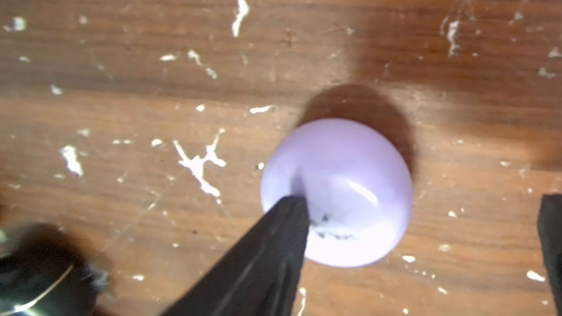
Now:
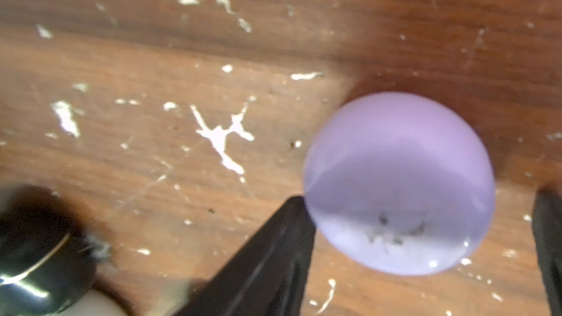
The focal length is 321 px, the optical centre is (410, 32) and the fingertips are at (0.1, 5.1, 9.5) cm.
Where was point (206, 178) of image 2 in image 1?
[189, 203]
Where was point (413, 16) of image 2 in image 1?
[335, 58]
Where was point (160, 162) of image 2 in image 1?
[150, 191]
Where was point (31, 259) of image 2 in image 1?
[40, 288]
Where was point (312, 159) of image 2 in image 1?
[268, 176]
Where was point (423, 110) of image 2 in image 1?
[348, 129]
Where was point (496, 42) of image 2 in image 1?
[399, 72]
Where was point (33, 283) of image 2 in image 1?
[41, 310]
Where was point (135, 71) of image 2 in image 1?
[128, 116]
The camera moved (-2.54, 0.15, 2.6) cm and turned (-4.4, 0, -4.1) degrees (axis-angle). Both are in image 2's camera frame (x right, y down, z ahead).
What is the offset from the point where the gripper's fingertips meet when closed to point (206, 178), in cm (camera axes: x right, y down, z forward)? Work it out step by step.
Match in image 1: (189, 203)
Lens distortion: small, but non-square pixels can throw off triangulation
Depth ≈ 10.9 cm
Right of the camera ≈ -7.0 cm
Down from the camera ≈ 4.6 cm
From the fingertips = (right, down, depth) - fingertips = (-7.0, 4.6, 10.9) - (0.1, 5.1, 9.5) = (-7.1, -0.5, 1.4) cm
Between the fingers? no
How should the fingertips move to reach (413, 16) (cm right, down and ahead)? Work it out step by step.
Match in image 1: (335, 58)
Lens distortion: small
Without the rotation = (335, 58) rotated by (4.4, 0, 4.1) degrees = (334, 28)
Disparity in x = 334 - 413 = -79 px
Pixels from centre = 334 - 410 = -76 px
Depth = (focal length * move right - pixels from centre * move ahead) / disparity = (321 * (-2.54) - (-76) * 2.6) / (-79) = (-815.34 - (-197.6)) / (-79) = -617.74 / (-79) = 7.8 cm
Right of the camera = (x - centre x) * depth / focal length = (413 - 410) * 7.8 / 321 = 0.1 cm
Down from the camera = (y - centre y) * depth / focal length = (16 - 32) * 7.8 / 321 = -0.4 cm
From the fingertips = (right, down, depth) - fingertips = (0.1, -0.4, 7.8) - (0.1, 5.1, 9.5) = (0.0, -5.5, -1.7) cm
Between the fingers? no
